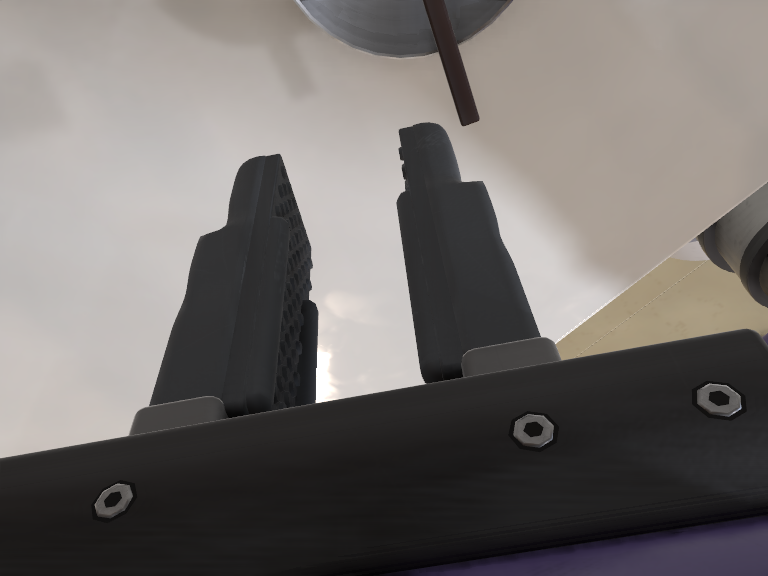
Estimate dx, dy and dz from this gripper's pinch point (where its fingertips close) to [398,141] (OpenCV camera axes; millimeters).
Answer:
(15, -47, 151)

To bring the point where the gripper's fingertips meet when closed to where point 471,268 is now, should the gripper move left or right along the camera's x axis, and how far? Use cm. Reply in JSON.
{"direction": "right", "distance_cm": 2.1}

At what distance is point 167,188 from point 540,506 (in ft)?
0.957

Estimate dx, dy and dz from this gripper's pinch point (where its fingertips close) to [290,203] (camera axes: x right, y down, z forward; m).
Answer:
(-0.013, 0.004, -0.010)

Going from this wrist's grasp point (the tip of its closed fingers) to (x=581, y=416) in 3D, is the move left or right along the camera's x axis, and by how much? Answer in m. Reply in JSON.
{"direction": "right", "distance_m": 0.027}

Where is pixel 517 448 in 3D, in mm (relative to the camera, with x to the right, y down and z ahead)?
(13, 15, 60)

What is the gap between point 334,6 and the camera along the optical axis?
22.8 cm

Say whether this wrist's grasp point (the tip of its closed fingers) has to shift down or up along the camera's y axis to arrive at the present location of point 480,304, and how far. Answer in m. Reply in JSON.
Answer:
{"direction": "down", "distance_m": 0.026}

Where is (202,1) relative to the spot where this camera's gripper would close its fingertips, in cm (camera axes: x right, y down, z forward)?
(-6.7, -9.4, 10.7)

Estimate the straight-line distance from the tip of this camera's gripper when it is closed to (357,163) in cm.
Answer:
16.2

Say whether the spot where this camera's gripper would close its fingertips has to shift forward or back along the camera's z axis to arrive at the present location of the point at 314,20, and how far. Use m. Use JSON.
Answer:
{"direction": "forward", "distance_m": 0.054}

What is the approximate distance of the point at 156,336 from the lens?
374mm

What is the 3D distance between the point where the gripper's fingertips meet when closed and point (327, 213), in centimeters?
17.7

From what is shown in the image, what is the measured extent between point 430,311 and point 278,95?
0.219 m

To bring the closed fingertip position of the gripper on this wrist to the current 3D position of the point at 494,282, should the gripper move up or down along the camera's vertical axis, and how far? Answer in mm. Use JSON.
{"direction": "down", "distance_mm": 22}

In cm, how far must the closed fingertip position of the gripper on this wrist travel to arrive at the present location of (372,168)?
16.3

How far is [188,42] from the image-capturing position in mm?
268

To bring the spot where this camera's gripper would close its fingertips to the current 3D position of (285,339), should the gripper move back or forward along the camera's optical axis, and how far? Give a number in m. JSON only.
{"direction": "back", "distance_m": 0.036}

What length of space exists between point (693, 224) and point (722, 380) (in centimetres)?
31.6

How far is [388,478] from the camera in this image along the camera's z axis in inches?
2.39
